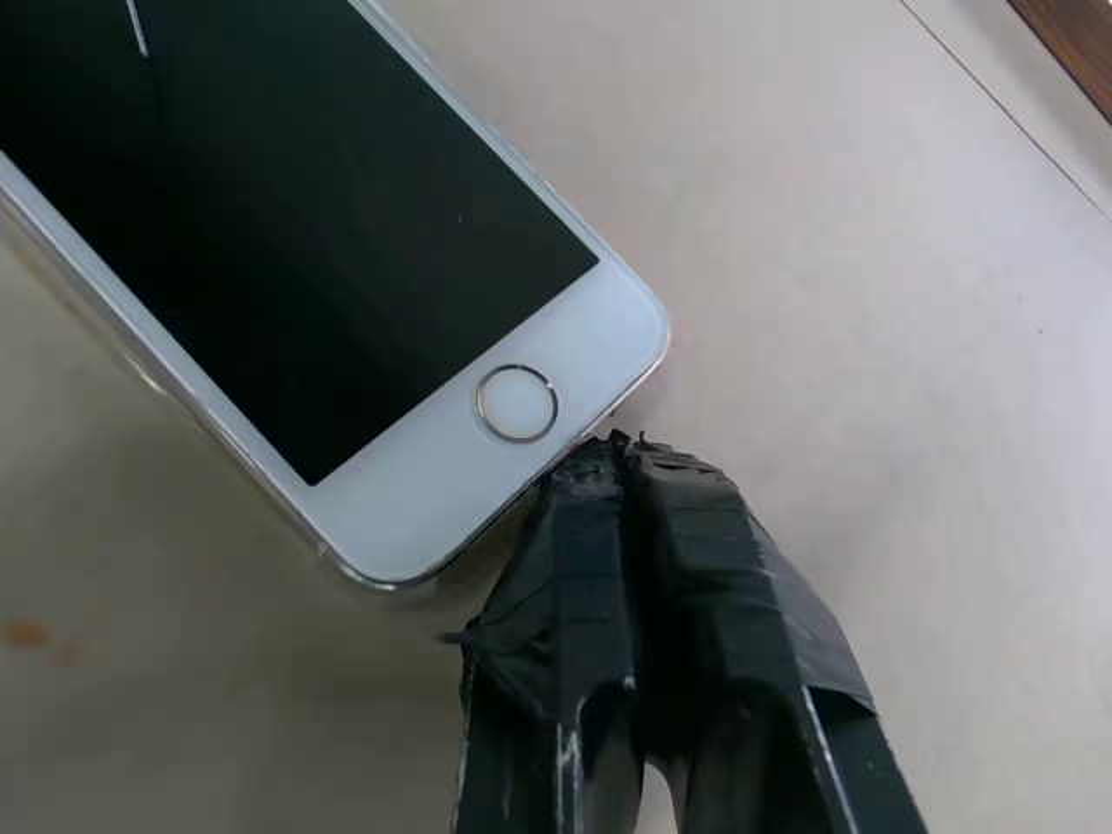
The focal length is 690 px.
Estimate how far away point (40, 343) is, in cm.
8.3
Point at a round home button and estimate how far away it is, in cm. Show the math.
Position in the image: (515, 398)
Edges: (476, 403), (556, 403)
Apparent size = 556 − 476 = 80 px
Physical size ≈ 1.1 cm
Distance from the camera = focal length × physical size / apparent size = 690 × 1.1 / 80 = 9.5 cm
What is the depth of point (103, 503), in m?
0.080
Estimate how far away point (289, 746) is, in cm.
7.6
